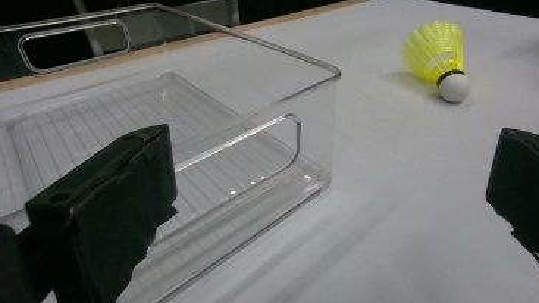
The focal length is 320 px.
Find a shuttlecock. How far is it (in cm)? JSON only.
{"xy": [432, 53], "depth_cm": 31.3}
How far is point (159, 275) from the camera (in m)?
0.153
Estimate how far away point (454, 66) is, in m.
0.303
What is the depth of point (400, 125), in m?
0.272
